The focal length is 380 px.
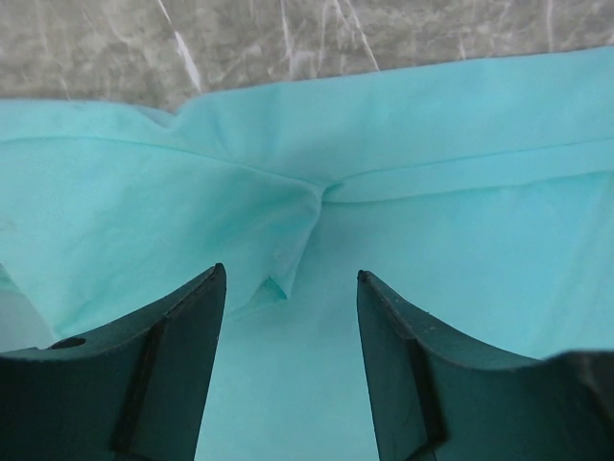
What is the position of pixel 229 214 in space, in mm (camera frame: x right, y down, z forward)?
(-44, -11, 218)

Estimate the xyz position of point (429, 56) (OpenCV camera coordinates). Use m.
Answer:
(0.083, -0.118, 0.250)

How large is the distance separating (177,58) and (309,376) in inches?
8.28

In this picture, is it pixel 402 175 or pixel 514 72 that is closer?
pixel 402 175

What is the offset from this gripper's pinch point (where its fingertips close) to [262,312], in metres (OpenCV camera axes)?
(-0.021, 0.032, 0.085)

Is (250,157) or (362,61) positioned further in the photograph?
(362,61)

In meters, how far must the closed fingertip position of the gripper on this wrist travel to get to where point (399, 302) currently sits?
0.05

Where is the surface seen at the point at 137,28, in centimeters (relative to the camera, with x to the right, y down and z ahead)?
(-9.4, -11.4, 20.7)

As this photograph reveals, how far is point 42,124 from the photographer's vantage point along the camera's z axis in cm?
17.6

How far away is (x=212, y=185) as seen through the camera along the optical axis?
0.21 metres

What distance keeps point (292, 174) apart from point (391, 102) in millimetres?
81

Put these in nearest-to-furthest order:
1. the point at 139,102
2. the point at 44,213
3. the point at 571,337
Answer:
the point at 44,213
the point at 139,102
the point at 571,337

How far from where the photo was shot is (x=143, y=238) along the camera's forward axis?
0.20 m

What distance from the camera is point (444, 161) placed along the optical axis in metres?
0.25

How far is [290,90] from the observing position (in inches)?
8.73

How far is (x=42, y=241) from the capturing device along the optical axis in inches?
7.14

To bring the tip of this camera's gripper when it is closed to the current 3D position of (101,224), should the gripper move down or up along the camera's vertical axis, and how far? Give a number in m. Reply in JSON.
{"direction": "up", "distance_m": 0.022}

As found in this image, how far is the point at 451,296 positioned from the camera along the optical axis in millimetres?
263

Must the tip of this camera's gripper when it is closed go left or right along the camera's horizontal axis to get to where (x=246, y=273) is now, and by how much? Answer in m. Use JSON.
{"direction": "left", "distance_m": 0.030}

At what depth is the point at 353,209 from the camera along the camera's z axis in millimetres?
241

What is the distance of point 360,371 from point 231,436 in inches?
3.64

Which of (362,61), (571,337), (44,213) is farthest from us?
(571,337)

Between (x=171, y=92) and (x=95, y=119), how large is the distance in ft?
0.16

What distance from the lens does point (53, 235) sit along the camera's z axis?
182 millimetres

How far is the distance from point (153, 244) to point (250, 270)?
57 millimetres

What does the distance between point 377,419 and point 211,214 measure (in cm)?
14.5

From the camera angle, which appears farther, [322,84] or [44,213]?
[322,84]
